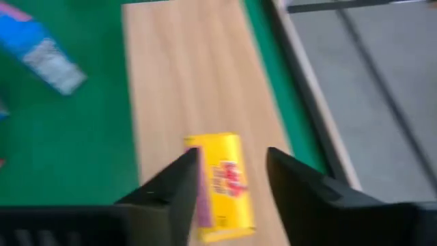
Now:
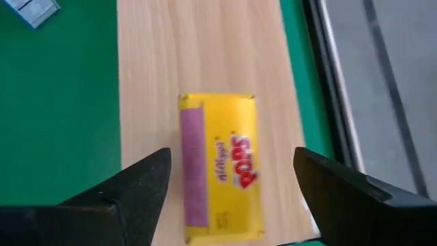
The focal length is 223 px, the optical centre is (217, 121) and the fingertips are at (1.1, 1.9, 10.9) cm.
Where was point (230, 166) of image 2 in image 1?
[224, 183]
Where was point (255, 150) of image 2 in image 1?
[242, 170]
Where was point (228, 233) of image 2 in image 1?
[227, 230]
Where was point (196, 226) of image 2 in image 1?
[205, 227]
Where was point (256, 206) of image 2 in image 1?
[246, 209]
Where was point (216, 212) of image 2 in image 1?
[218, 216]
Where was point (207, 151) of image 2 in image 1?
[207, 173]
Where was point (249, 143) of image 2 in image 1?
[236, 166]
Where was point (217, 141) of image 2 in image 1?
[213, 166]
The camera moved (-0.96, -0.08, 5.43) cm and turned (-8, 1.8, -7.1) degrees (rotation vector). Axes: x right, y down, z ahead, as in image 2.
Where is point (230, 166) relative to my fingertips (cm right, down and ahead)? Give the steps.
Same point in image 1: (224, 183)
Lens distortion: small
Without the rotation = (224, 183) rotated by (8, -1.8, 7.1) degrees = (211, 151)
Disparity in x = 211 - 230 = -19 px
Pixels from centre = 211 - 217 = -6 px
Depth = (focal length · move right - pixels from centre · move ahead) / disparity = (223 · (-0.96) - (-6) · 5.43) / (-19) = (-214.08 - (-32.58)) / (-19) = -181.5 / (-19) = 9.6 cm
Right of the camera = (x - centre x) · depth / focal length = (230 - 217) · 9.6 / 223 = 0.6 cm
Down from the camera = (y - centre y) · depth / focal length = (166 - 121) · 9.6 / 223 = 1.9 cm
Offset = (right, down, depth) - fingertips = (0.6, 1.9, 9.6) - (1.1, 1.9, 10.9) = (-0.5, 0.0, -1.3) cm
Between the fingers? yes
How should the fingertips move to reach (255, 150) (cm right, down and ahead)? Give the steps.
Same point in image 1: (242, 170)
Lens distortion: small
Without the rotation = (242, 170) rotated by (8, -1.8, 7.1) degrees = (230, 140)
Disparity in x = 230 - 255 = -25 px
Pixels from centre = 230 - 217 = 13 px
Depth = (focal length · move right - pixels from centre · move ahead) / disparity = (223 · (-0.96) - 13 · 5.43) / (-25) = (-214.08 - 70.59) / (-25) = -284.67 / (-25) = 11.4 cm
Right of the camera = (x - centre x) · depth / focal length = (255 - 217) · 11.4 / 223 = 1.9 cm
Down from the camera = (y - centre y) · depth / focal length = (150 - 121) · 11.4 / 223 = 1.5 cm
Offset = (right, down, depth) - fingertips = (1.9, 1.5, 11.4) - (1.1, 1.9, 10.9) = (0.8, -0.4, 0.5) cm
Between the fingers? maybe
